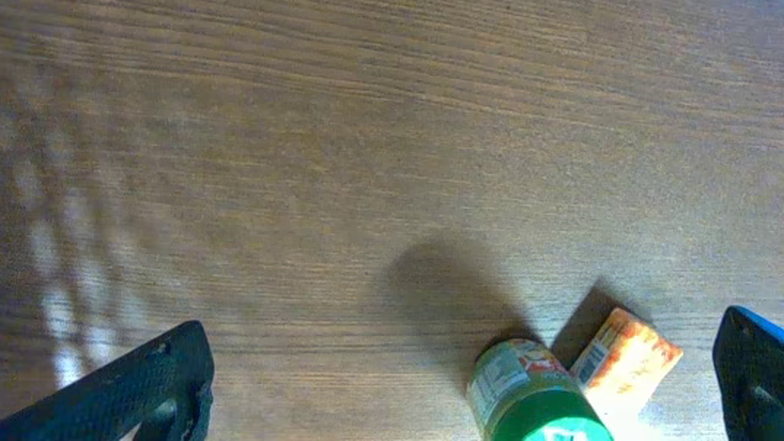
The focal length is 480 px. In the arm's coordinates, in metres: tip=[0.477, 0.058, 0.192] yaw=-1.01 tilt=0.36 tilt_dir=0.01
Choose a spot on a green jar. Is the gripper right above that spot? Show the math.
Green jar: at (527, 402)
Where the gripper would land: (386, 185)
Offset right in the image ~ 0.072 m
Offset up in the image ~ -0.113 m
Image right, in the arm's axes = (cos(yaw), sin(yaw)) = (cos(-1.01), sin(-1.01)) = (0.532, -0.847)
Image up, in the arm's axes = (-sin(yaw), cos(yaw)) = (0.847, 0.532)
Move = offset right * image right + offset up * image up = 0.072 * (0.532, -0.847) + (-0.113) * (0.847, 0.532) = (-0.057, -0.121) m
Target = tip + move = (0.477, 0.058) + (-0.057, -0.121) = (0.420, -0.063) m
Distance to move = sqrt((-0.057)**2 + (-0.121)**2) = 0.134 m
Lined up (within 0.02 m)? 0.134 >= 0.02, so no
